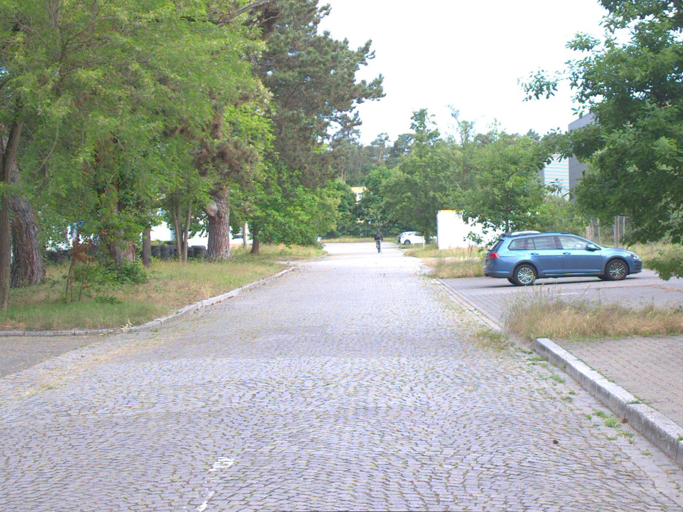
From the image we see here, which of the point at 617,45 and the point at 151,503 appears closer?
the point at 151,503

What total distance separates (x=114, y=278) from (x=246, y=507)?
847 inches

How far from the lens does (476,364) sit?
17.0 metres

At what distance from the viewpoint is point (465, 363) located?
56.6ft

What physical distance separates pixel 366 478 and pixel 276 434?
2.06 m

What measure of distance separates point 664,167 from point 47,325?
10.4 meters

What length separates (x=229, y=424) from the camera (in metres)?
11.8

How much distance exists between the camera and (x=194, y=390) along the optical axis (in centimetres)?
1443

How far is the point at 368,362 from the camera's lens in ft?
56.4

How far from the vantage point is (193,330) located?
24.8 m

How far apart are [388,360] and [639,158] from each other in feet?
20.2

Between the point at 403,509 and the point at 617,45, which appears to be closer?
the point at 403,509

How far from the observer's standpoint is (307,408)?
12829mm

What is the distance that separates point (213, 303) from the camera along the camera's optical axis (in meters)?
33.1

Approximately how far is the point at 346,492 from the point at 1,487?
2240 millimetres

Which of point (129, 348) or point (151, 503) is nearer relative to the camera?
point (151, 503)

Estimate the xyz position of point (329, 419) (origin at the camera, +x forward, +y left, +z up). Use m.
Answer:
(11.92, 0.10, -1.32)

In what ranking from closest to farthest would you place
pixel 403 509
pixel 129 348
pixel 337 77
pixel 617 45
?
pixel 403 509
pixel 617 45
pixel 129 348
pixel 337 77

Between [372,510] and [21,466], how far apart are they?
3.14 metres

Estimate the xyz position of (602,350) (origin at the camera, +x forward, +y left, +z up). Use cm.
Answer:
(1731, -309, -111)

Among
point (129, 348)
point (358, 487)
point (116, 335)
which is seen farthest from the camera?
point (116, 335)

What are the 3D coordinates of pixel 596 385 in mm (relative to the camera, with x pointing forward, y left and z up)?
(14341, -2512, -1258)

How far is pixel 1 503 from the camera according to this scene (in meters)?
8.61
